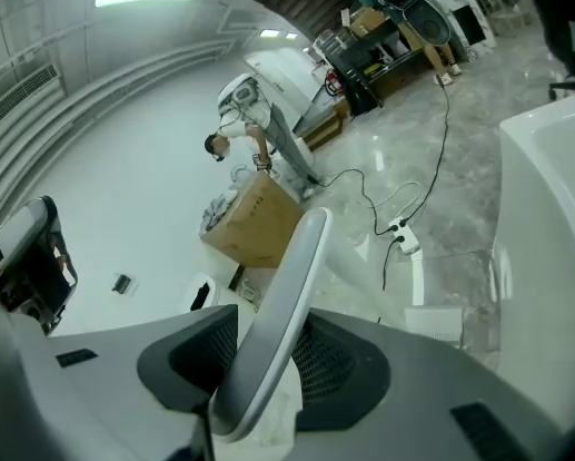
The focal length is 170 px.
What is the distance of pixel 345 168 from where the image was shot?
1.654 m

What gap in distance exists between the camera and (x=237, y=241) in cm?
127.4

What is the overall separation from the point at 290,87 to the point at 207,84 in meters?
2.444

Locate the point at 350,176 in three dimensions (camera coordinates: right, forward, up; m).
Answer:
(0.596, 1.505, 0.494)

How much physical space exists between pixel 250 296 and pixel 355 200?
1213 millimetres

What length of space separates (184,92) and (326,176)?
92.83 inches

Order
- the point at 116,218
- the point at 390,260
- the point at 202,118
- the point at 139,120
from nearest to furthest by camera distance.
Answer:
1. the point at 390,260
2. the point at 116,218
3. the point at 139,120
4. the point at 202,118

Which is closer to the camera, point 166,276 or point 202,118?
point 166,276

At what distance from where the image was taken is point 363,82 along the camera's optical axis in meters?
1.713

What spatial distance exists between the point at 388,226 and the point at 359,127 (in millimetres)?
1675

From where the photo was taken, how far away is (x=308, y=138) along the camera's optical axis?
8.964 ft

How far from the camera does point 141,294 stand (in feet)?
3.845

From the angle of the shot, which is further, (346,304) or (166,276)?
(166,276)

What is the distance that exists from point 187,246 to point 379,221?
5.578ft

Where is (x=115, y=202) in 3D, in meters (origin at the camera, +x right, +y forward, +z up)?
(-1.646, 1.124, 0.265)

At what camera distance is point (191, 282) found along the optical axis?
145.3 cm

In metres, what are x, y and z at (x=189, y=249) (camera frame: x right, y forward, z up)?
(-1.000, 1.555, -0.209)

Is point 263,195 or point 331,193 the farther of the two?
point 331,193

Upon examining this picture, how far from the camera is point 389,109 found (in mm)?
1642

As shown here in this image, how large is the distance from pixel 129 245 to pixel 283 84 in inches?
180.19

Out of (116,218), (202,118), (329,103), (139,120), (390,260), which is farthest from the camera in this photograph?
(329,103)

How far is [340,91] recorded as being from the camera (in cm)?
237.6

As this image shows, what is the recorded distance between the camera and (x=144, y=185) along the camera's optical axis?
4.368ft
